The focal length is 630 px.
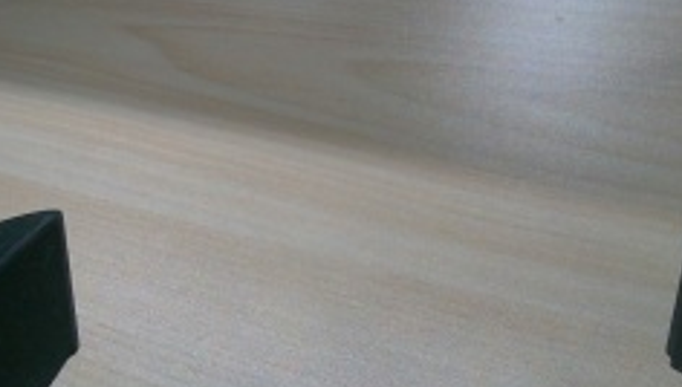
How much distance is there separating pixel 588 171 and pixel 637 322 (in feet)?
0.181

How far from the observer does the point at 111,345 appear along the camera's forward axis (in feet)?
0.606

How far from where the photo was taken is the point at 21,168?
23.9 centimetres

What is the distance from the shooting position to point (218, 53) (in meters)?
0.271

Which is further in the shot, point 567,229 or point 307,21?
point 307,21

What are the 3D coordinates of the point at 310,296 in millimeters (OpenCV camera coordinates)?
(-9, 30, 185)

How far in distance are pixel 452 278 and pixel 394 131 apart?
0.219 feet

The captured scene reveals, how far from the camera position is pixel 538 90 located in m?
0.225

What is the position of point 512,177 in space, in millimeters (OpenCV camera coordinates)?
(56, -5, 208)

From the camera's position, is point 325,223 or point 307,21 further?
point 307,21

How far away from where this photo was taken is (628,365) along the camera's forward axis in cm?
15.8

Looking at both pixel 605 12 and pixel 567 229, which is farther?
pixel 605 12

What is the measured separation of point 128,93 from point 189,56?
32 millimetres

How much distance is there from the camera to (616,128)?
8.32 inches

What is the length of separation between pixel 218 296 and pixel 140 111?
4.03 inches

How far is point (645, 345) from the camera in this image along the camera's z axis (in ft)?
0.527

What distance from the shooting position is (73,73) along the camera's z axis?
10.94 inches

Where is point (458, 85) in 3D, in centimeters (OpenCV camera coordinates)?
(4.3, -4.0, 23.4)

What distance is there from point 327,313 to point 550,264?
6.5 cm

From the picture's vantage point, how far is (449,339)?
169 millimetres

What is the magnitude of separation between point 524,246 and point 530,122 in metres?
0.051
